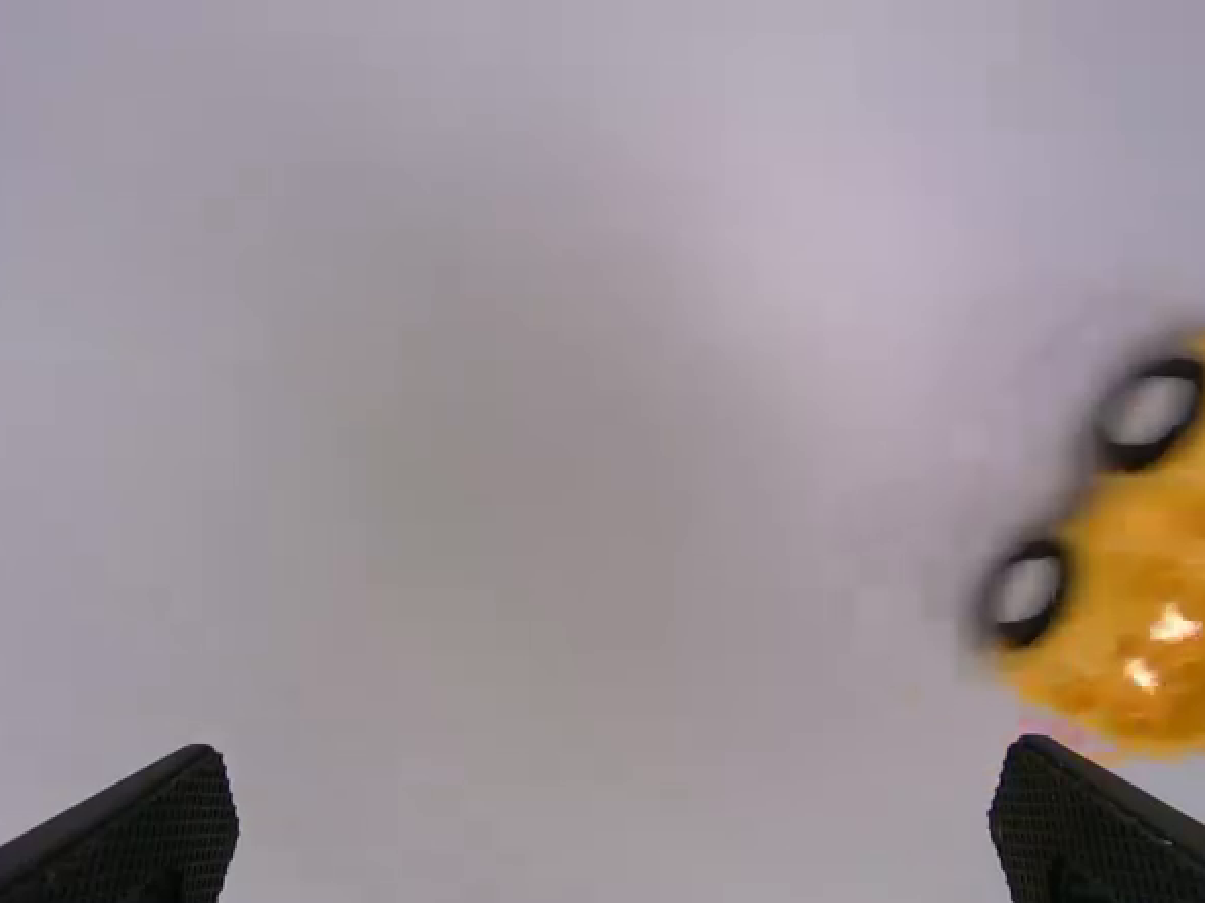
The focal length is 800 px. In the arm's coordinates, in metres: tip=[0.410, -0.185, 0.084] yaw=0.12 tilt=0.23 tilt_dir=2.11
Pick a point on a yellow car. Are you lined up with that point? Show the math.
Yellow car: pixel (1136, 593)
Where the gripper would land: (656, 530)
Offset right in the picture ≈ 0.110 m
Offset up in the picture ≈ -0.008 m
Picture right, in the arm's axes = (cos(yaw), sin(yaw)) = (cos(0.12), sin(0.12)) = (0.993, 0.120)
Picture up, in the arm's axes = (-sin(yaw), cos(yaw)) = (-0.120, 0.993)
Move = offset right × picture right + offset up × picture up = 0.110 × (0.993, 0.120) + (-0.008) × (-0.120, 0.993) = (0.110, 0.005) m
Goal = tip + move = (0.410, -0.185) + (0.110, 0.005) = (0.520, -0.180) m
Distance to move = √(0.110² + 0.005²) = 0.110 m
Lined up (within 0.02 m)? 0.110 ≥ 0.02, so no
